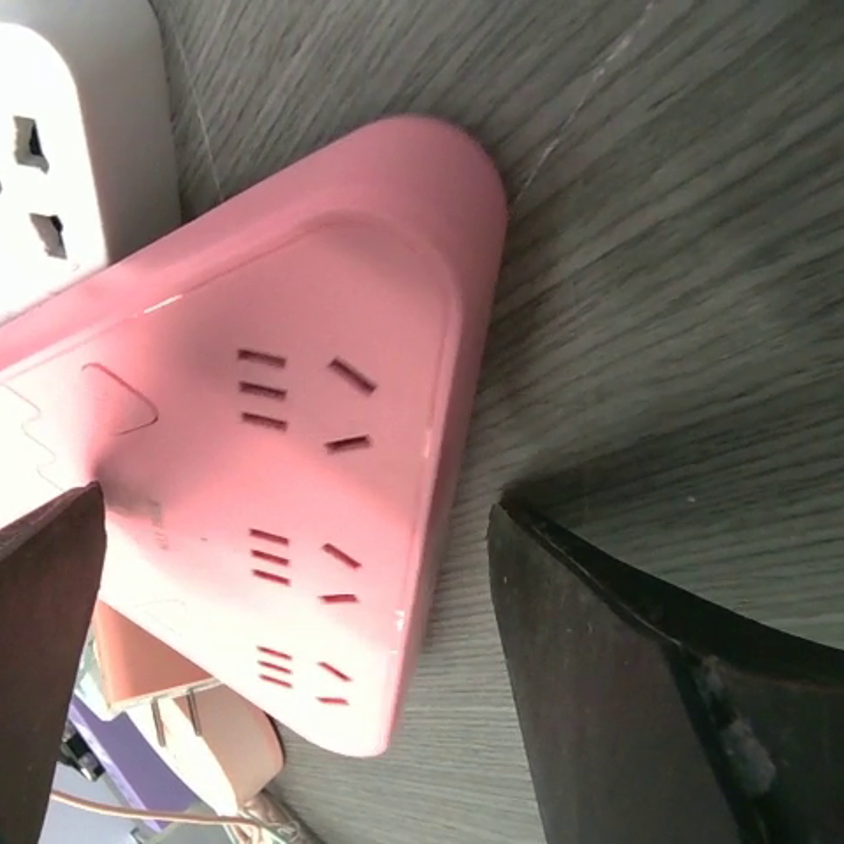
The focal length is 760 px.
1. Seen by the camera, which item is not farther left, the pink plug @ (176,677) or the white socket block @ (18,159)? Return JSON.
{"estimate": "the pink plug"}
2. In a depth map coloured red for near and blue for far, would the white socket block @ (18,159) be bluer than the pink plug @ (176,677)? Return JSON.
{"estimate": "no"}
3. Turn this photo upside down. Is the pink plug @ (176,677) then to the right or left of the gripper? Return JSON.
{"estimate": "right"}
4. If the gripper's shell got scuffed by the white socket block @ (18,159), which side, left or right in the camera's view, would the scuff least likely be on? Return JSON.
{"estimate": "right"}
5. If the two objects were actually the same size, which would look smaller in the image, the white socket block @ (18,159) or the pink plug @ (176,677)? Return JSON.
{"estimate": "the pink plug"}
